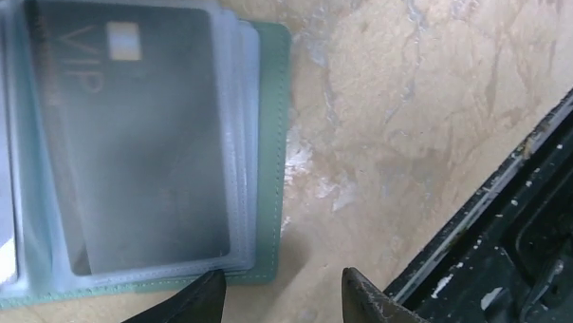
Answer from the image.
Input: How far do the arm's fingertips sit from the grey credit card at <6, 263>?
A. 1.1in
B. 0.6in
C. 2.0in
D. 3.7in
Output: D
